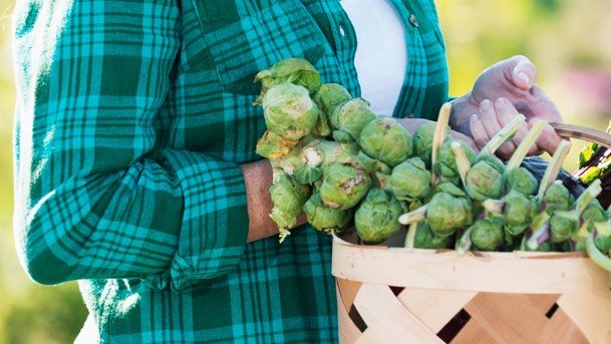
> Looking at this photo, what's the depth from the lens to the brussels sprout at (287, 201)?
Roughly 1289 mm.
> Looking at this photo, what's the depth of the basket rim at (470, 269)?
Roughly 1181 mm.
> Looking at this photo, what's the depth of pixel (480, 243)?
Roughly 1186 mm.
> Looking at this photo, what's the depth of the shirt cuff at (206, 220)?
Roughly 1362 mm.
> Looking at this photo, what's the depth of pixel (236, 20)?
Roughly 1418 mm.
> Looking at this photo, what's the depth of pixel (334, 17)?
Roughly 1485 mm.
